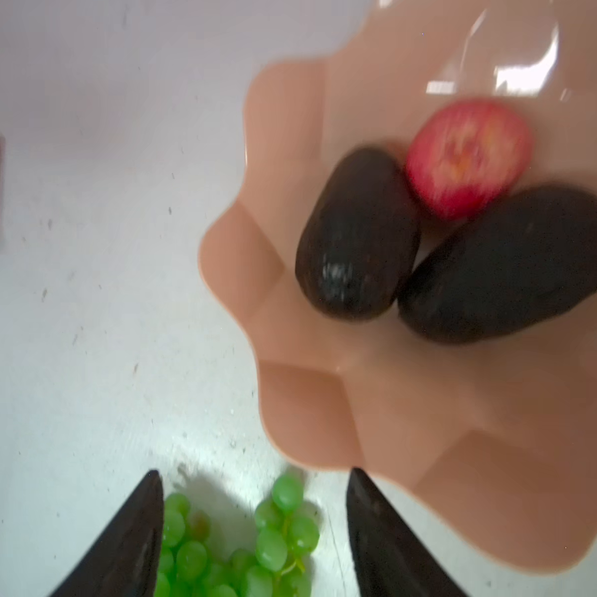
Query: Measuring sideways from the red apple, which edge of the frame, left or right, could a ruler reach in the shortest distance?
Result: right
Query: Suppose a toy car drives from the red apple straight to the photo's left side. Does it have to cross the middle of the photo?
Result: yes
